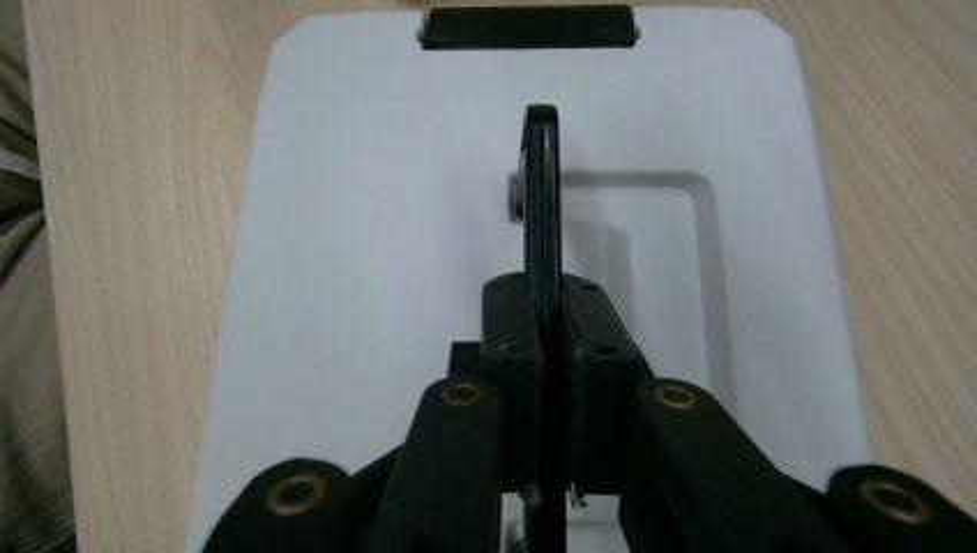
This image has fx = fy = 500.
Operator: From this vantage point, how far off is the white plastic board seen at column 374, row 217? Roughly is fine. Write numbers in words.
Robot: Fifteen centimetres
